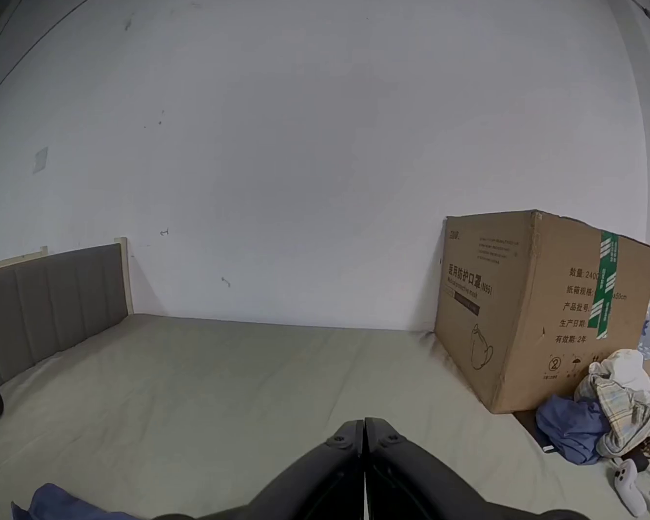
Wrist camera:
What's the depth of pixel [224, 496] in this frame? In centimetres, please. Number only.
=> 31.6
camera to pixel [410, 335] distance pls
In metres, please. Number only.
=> 1.045
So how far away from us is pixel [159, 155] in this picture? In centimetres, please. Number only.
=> 117.1
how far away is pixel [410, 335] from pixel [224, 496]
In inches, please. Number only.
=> 35.4
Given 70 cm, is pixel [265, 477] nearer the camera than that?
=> Yes.
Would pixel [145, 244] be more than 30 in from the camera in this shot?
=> Yes.
